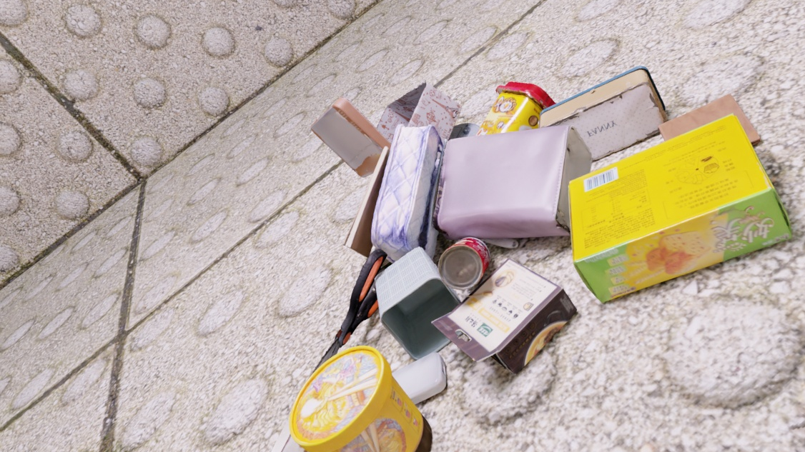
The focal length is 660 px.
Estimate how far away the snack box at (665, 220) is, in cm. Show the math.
Edges: (573, 260), (771, 181)
True size parallel to the image plane ≈ 23.6 cm
Size in the image = sqrt((771 - 573)^2 + (260 - 181)^2) = 213 px
Distance = focal length * true size / size in the image = 660 * 23.6 / 213 = 73.1 cm
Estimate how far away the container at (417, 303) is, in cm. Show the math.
Edges: (390, 264), (442, 348)
True size parallel to the image plane ≈ 12.6 cm
Size in the image = sqrt((442 - 390)^2 + (348 - 264)^2) = 99 px
Distance = focal length * true size / size in the image = 660 * 12.6 / 99 = 84.0 cm
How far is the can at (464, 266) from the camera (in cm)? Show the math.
Edges: (464, 238), (464, 290)
True size parallel to the image plane ≈ 6.6 cm
Size in the image = 290 - 238 = 52 px
Distance = focal length * true size / size in the image = 660 * 6.6 / 52 = 83.8 cm
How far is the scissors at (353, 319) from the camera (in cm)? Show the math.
Edges: (374, 250), (319, 367)
True size parallel to the image plane ≈ 17.5 cm
Size in the image = sqrt((374 - 319)^2 + (367 - 250)^2) = 129 px
Distance = focal length * true size / size in the image = 660 * 17.5 / 129 = 89.5 cm
